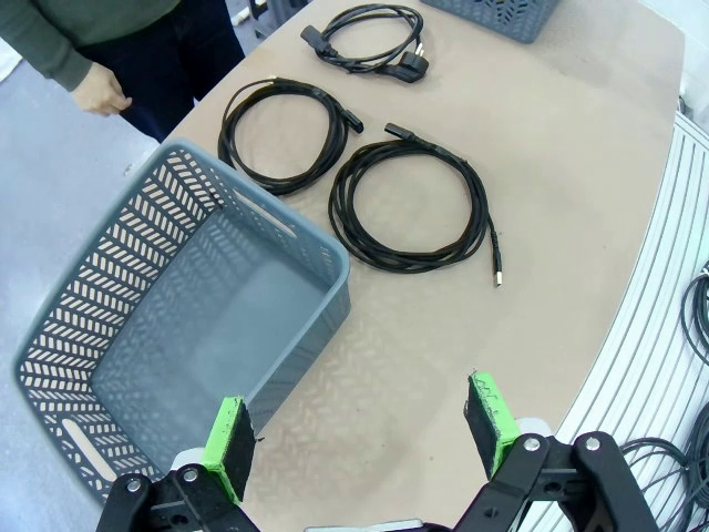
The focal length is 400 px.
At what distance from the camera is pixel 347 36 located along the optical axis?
20.42 inches

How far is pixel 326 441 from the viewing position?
0.37 meters

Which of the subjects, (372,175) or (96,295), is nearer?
(96,295)

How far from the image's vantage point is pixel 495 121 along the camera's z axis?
1.490 ft

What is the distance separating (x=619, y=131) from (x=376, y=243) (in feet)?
1.24

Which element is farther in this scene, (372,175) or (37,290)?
(37,290)

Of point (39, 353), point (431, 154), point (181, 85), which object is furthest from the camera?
point (181, 85)

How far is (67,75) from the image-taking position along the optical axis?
0.50m

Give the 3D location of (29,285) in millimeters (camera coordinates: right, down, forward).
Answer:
(-1457, 61, 1379)

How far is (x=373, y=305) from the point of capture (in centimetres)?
40.5

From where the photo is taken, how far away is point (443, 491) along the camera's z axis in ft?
1.13

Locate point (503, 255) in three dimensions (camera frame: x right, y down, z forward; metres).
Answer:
(0.159, -0.017, 0.407)

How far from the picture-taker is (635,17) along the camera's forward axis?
19.85 inches

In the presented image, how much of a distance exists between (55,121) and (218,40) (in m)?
1.60

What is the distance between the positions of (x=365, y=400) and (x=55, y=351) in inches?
13.13

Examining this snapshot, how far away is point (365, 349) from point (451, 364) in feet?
0.28

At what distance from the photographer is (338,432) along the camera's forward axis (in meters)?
0.37
